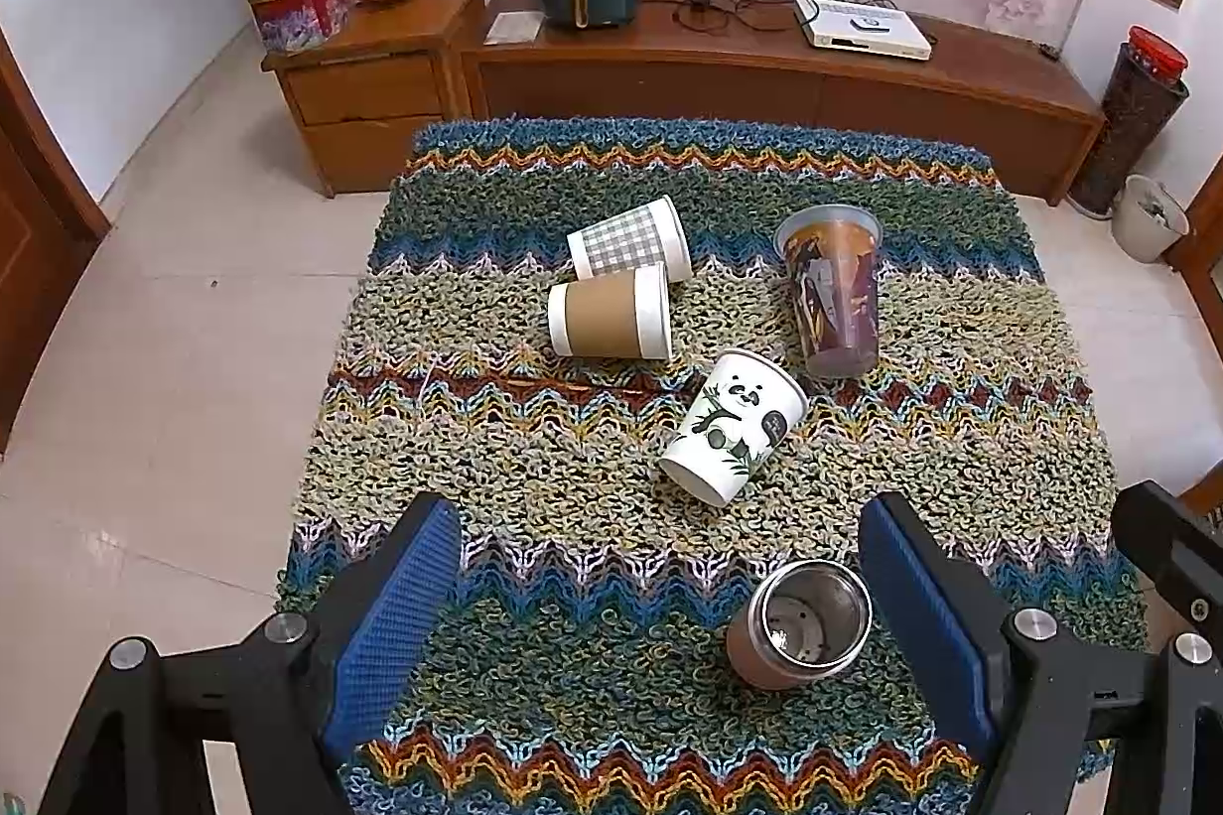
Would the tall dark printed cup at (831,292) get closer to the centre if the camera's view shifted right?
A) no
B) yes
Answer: B
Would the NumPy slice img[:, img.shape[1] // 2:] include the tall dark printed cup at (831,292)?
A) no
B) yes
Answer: B
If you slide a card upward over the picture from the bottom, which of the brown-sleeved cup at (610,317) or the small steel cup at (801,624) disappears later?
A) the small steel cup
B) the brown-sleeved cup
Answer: B
